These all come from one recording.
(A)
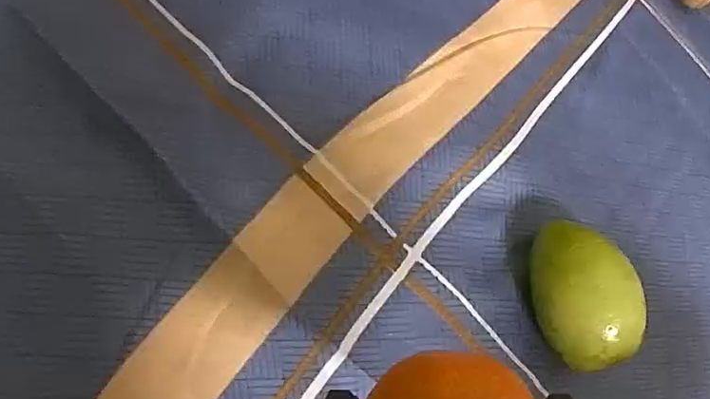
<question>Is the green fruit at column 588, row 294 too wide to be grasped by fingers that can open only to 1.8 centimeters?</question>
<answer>yes</answer>
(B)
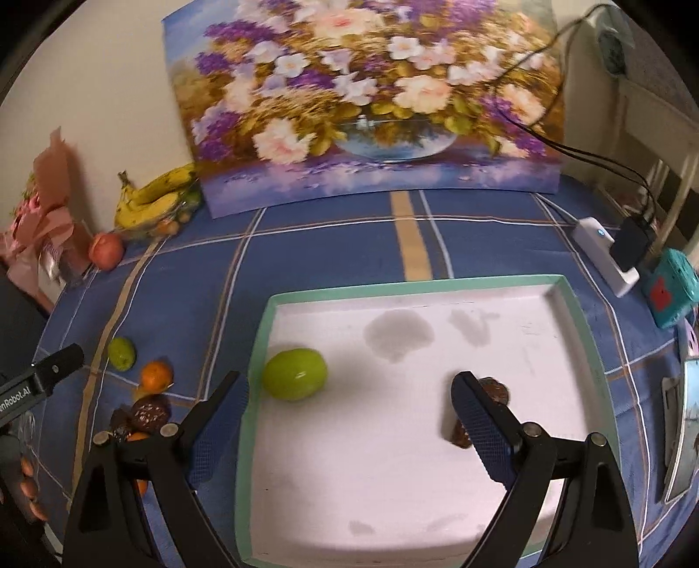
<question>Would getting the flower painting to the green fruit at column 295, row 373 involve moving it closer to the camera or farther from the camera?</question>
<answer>closer</answer>
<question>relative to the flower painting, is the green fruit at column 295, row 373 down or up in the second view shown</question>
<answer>down</answer>
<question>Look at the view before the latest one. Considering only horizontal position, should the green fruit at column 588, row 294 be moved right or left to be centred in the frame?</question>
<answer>left</answer>
